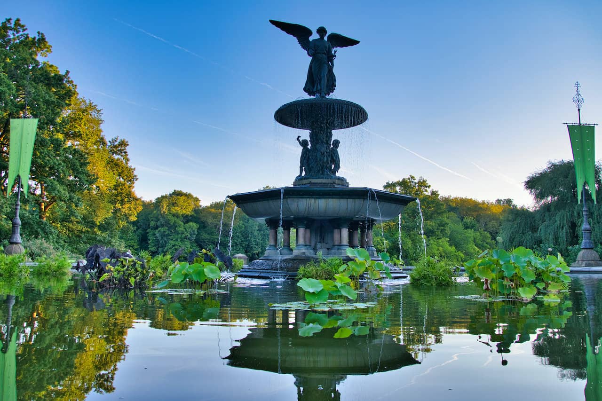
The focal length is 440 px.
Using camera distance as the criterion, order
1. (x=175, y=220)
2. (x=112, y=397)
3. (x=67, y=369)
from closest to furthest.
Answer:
(x=112, y=397) → (x=67, y=369) → (x=175, y=220)

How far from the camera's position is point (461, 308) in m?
4.87

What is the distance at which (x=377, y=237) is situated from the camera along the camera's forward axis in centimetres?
3316

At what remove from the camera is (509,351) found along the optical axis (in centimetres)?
261

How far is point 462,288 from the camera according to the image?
8.22 metres

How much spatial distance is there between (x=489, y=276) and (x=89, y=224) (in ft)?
88.8

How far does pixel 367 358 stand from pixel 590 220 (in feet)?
91.7

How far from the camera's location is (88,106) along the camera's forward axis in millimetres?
29141

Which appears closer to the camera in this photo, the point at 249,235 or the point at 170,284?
the point at 170,284

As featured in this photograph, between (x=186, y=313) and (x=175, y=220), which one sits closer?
(x=186, y=313)

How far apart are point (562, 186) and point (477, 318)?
27788 millimetres

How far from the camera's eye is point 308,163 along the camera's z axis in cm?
1427

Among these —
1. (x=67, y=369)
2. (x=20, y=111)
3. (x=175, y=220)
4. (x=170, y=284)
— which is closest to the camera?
(x=67, y=369)

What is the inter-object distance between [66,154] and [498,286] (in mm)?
23331

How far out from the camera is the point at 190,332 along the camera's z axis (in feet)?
10.7

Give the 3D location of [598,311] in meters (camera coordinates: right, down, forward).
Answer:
(3.08, 1.15, 4.55)

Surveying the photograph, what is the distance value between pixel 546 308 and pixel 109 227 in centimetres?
2967

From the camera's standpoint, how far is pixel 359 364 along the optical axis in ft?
7.57

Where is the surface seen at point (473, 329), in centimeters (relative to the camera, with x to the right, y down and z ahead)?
(135, 100, 343)

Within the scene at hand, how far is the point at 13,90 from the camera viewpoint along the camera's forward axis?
19688 millimetres

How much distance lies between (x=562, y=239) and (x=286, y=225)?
20.4 m

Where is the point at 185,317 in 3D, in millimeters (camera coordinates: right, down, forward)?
(-1054, 1069, 4016)

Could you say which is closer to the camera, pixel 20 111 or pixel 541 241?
pixel 20 111
